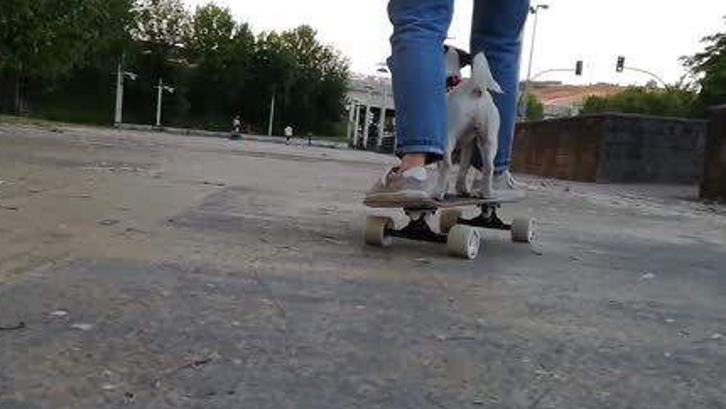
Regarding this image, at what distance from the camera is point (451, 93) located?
341 cm

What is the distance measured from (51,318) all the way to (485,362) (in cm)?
85

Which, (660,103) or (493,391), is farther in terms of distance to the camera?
(660,103)

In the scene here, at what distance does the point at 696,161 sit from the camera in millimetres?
16541

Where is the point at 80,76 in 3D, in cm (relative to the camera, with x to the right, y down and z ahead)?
(-2463, -1111, 7247)

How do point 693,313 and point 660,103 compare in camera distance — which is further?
point 660,103

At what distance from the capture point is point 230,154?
13.4 metres

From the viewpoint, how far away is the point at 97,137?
1620 centimetres

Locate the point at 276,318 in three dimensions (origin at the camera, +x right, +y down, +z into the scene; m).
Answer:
(-0.19, 0.25, 1.81)

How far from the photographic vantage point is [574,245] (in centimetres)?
386

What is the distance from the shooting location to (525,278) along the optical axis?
2748 mm

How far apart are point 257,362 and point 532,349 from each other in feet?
2.01

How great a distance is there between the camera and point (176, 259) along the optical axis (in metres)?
2.45

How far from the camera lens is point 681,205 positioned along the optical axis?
8.48 metres

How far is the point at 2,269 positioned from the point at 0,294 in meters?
0.30

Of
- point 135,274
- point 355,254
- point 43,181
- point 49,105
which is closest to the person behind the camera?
point 135,274

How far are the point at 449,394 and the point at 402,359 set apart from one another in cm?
20

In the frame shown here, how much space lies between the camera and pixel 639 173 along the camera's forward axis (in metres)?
15.8

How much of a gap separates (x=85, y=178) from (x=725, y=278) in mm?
3829

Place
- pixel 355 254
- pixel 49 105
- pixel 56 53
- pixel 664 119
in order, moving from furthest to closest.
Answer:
pixel 49 105 > pixel 56 53 > pixel 664 119 > pixel 355 254

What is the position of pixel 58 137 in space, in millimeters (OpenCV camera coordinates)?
(-4948, -1084, 13484)

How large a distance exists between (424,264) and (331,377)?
4.65ft

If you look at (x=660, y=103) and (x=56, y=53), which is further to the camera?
(x=660, y=103)
